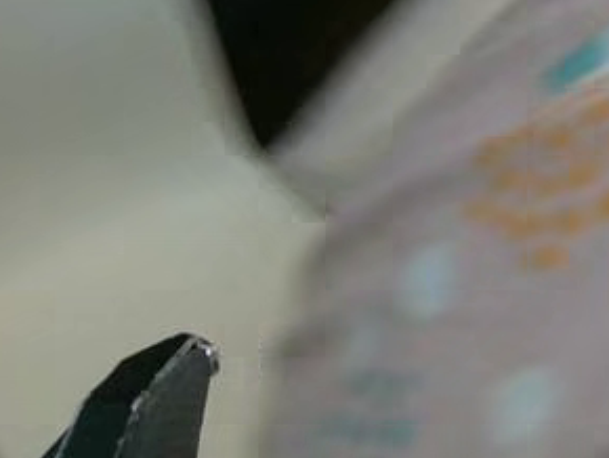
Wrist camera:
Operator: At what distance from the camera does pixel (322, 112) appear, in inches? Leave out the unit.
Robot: 33.6
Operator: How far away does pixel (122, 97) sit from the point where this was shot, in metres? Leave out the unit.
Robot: 0.830
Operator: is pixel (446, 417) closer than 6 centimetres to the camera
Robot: no
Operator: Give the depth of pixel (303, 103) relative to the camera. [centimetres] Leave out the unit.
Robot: 88.8
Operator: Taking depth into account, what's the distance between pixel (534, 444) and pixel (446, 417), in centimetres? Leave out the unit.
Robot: 2.5
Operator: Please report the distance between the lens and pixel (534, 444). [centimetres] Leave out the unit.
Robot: 13.6
